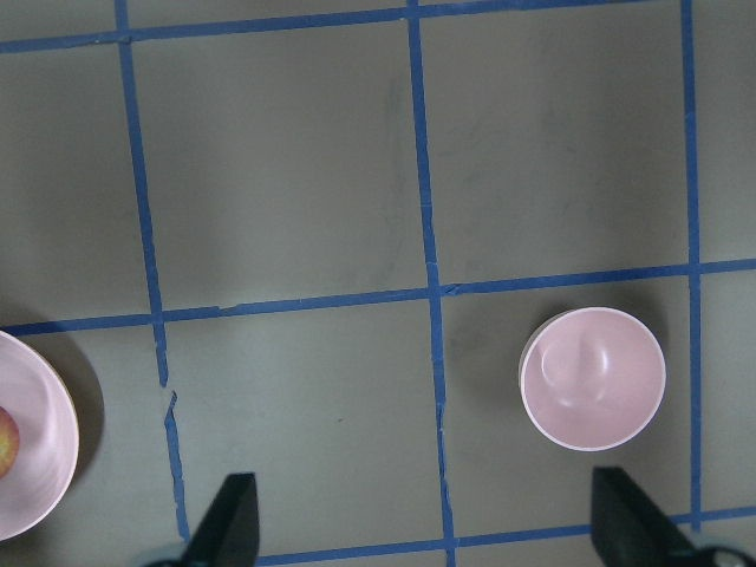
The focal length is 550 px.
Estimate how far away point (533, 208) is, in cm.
48.7
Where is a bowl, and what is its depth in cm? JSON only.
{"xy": [592, 363], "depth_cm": 49.9}
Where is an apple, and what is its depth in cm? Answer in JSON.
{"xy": [8, 430], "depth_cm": 46.1}
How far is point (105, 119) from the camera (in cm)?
46.7
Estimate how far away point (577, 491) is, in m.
0.514
